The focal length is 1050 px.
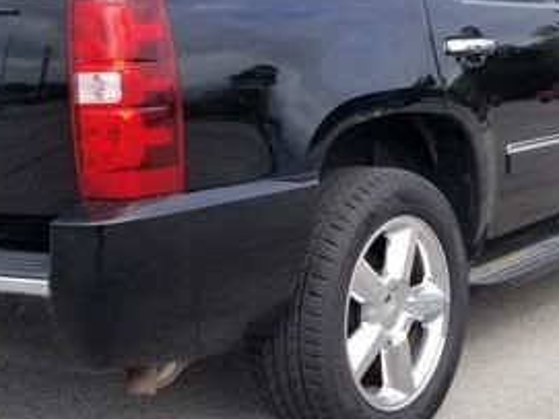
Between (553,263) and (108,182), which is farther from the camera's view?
(553,263)

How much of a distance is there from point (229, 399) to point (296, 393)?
734 mm

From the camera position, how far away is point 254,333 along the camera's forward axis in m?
2.69

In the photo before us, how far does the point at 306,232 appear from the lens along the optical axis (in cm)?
269

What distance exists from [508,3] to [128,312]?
197 centimetres

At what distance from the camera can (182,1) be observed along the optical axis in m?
2.45

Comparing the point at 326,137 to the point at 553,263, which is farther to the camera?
the point at 553,263

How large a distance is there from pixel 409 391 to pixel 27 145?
136 cm

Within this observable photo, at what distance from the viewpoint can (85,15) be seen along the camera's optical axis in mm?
2331

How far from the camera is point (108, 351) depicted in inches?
93.8

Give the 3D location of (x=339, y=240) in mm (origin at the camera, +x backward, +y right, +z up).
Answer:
(-2787, 157, -81)

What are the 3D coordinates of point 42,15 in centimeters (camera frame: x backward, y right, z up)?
(-240, -55, 45)

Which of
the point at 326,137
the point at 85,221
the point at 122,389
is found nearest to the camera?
the point at 85,221

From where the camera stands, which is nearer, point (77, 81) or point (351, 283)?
point (77, 81)

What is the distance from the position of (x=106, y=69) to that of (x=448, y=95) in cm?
128

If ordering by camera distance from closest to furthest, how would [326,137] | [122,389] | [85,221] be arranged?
[85,221] → [326,137] → [122,389]

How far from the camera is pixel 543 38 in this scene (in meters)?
3.77

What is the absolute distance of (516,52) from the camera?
11.8 ft

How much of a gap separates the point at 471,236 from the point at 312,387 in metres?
0.98

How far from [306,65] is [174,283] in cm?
69

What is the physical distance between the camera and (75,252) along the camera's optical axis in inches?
90.0

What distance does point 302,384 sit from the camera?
2.80 meters

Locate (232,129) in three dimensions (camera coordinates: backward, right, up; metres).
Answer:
(-2.52, -0.11, 0.19)
